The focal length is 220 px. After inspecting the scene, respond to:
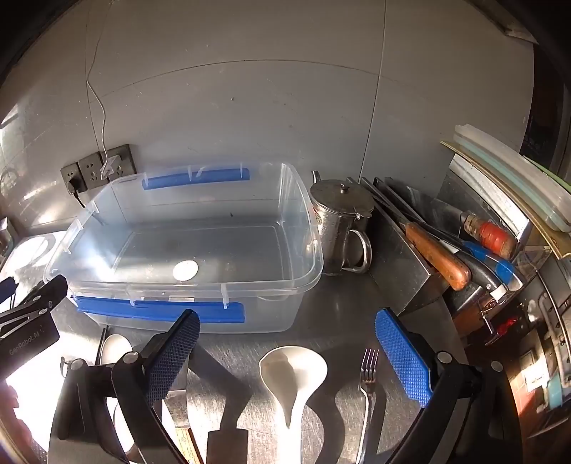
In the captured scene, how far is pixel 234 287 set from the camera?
17.4cm

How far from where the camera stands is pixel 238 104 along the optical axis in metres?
0.332

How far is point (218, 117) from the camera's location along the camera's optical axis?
1.139 ft

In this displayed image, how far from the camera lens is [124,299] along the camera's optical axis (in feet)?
0.591

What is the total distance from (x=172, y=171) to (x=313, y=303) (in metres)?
0.373

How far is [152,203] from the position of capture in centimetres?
43.5

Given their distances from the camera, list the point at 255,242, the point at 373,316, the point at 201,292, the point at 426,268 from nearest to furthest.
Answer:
1. the point at 201,292
2. the point at 426,268
3. the point at 373,316
4. the point at 255,242

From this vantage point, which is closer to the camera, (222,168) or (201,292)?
(201,292)

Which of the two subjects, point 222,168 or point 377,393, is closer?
point 377,393

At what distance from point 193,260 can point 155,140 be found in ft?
0.872

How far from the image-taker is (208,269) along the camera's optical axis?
0.375 m

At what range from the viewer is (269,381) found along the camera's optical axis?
0.242 metres

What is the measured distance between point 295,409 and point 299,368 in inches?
2.24

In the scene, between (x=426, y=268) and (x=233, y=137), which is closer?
(x=426, y=268)

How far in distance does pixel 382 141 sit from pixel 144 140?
1.607 feet

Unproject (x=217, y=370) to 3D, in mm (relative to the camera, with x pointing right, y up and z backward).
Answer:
(-87, -166, -253)

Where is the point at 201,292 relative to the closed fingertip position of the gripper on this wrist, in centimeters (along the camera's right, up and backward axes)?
(-6.9, -0.2, -4.7)

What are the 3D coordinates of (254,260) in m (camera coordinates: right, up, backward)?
(-0.048, -0.024, -0.391)

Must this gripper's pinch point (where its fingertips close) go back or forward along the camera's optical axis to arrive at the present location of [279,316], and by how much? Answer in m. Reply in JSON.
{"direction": "forward", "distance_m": 0.116}

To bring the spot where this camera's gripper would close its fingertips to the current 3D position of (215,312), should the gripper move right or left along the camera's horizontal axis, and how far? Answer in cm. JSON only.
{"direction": "left", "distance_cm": 6.2}

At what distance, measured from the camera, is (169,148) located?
0.377 metres

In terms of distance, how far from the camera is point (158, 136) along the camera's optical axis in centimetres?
35.5

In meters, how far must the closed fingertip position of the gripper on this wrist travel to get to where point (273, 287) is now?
0.051

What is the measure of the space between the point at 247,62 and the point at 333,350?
48.4 cm

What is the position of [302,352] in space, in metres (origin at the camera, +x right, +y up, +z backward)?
(0.026, -0.130, -0.249)

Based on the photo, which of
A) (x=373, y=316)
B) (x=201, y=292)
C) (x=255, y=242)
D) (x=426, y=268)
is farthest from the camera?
(x=255, y=242)

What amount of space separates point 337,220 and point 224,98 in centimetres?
29.7
